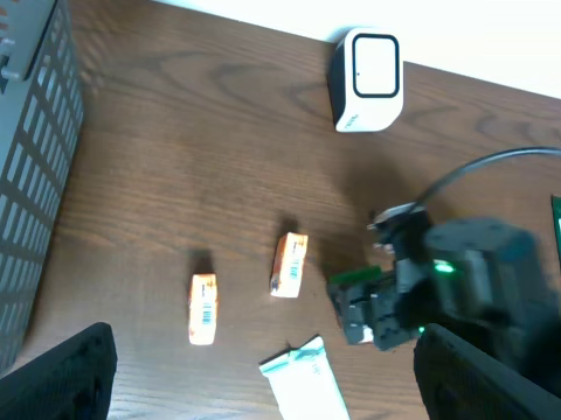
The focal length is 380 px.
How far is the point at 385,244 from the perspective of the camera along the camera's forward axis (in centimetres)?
37.7

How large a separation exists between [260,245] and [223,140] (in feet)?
0.49

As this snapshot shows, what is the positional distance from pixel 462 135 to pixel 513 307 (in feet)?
1.50

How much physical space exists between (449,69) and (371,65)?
219 millimetres

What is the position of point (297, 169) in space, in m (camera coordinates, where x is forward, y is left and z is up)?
(0.536, -0.023, 0.057)

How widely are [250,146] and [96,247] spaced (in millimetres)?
237

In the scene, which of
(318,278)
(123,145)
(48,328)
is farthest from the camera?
(318,278)

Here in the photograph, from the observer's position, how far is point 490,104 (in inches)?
26.26

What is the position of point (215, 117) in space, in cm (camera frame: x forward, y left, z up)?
(51.7, 9.0, 12.7)

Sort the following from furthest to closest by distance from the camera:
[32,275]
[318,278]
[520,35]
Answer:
1. [520,35]
2. [318,278]
3. [32,275]

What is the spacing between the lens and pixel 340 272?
1.712 feet

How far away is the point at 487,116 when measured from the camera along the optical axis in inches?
26.02

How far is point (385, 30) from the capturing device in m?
0.52

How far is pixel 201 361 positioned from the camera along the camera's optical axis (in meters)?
0.45

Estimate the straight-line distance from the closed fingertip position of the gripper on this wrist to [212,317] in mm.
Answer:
333

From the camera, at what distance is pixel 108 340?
9.4 cm

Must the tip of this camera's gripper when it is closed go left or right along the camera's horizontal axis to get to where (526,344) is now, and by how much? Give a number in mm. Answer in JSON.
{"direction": "right", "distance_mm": 162}

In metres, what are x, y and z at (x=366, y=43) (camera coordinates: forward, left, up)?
(0.510, -0.113, 0.222)

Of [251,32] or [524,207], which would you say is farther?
[524,207]

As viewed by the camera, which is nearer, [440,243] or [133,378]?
[440,243]

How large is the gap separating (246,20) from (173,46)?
0.393ft

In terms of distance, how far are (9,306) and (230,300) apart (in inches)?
9.38

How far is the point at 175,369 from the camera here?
17.17 inches

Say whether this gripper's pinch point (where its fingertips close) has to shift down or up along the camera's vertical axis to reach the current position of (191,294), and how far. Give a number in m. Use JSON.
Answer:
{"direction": "down", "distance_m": 0.060}

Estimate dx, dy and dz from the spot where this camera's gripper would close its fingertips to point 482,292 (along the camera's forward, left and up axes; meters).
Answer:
(0.157, -0.137, -0.020)

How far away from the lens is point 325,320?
50.1cm

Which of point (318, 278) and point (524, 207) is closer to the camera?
point (318, 278)
